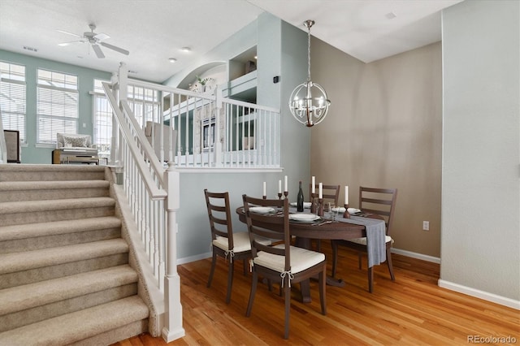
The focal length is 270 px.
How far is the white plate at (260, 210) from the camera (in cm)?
278.0
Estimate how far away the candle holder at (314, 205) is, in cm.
273.7
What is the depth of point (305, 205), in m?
3.129
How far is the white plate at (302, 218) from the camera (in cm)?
234.2
